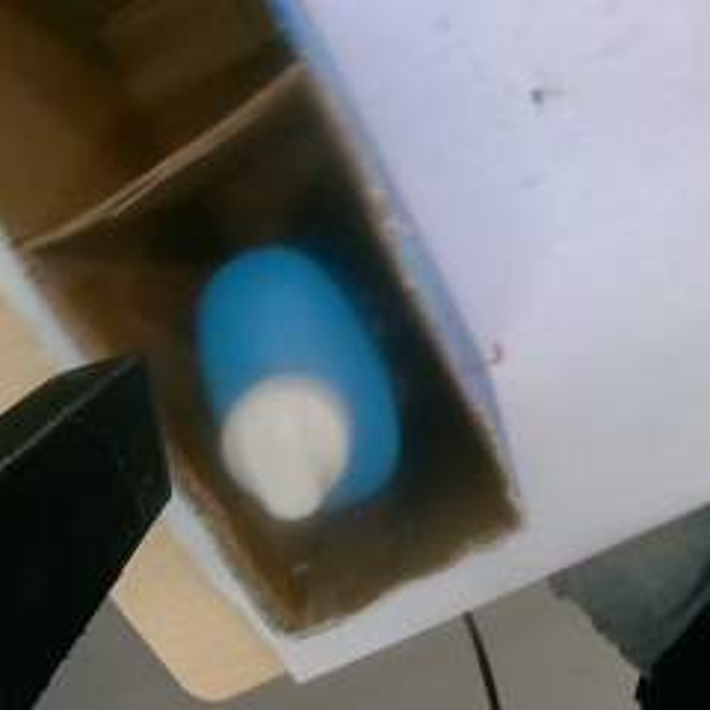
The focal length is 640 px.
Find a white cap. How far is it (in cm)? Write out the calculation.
Pixel: (285, 427)
Opposite edges: (247, 488), (332, 393)
Span in pixels = sqrt((332 - 247)**2 + (488 - 393)**2) = 127 px
Real span ~ 3.2 cm
Depth = focal length * real span / span in pixels = 640 * 3.2 / 127 = 16.1 cm
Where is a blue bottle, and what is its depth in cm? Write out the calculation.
Pixel: (294, 362)
Opposite edges: (208, 402), (382, 356)
Span in pixels = sqrt((382 - 208)**2 + (402 - 356)**2) = 180 px
Real span ~ 5.4 cm
Depth = focal length * real span / span in pixels = 640 * 5.4 / 180 = 19.2 cm
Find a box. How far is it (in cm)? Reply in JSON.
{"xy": [134, 125], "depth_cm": 30.1}
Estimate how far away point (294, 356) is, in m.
0.182
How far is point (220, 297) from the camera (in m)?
0.192
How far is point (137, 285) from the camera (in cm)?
23.0
